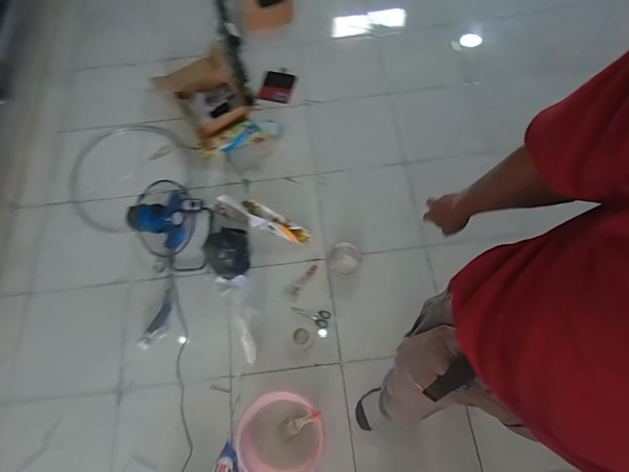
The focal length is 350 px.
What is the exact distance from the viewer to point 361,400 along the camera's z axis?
1215 mm

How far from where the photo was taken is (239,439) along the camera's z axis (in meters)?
1.150

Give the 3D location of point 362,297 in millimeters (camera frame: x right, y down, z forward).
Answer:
(187, 240, 1368)

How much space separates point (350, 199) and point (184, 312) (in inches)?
33.87

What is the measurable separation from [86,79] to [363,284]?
5.360 ft

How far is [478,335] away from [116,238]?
162.3 centimetres

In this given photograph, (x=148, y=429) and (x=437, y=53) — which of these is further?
(x=437, y=53)

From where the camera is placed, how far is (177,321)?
1.319 metres

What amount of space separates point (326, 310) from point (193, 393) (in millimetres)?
559

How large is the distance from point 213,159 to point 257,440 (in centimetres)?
118.4

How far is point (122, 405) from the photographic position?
1307 mm

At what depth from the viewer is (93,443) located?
122.7 centimetres

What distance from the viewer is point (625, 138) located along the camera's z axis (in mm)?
177

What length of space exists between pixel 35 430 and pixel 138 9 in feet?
6.383

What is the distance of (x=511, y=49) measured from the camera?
1480mm

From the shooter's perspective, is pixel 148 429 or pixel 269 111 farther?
pixel 269 111

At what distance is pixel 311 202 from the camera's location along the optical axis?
161.3 cm

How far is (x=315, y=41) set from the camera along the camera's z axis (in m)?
1.807

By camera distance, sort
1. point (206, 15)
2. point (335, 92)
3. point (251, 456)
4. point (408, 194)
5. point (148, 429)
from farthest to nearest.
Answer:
point (206, 15) → point (335, 92) → point (408, 194) → point (148, 429) → point (251, 456)

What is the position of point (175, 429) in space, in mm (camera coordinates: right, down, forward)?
(-512, 711, 1286)

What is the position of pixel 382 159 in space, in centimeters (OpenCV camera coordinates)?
(35.4, -39.9, 181.1)

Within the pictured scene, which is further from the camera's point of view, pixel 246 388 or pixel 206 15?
pixel 206 15

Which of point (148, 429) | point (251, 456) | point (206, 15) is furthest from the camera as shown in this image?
point (206, 15)
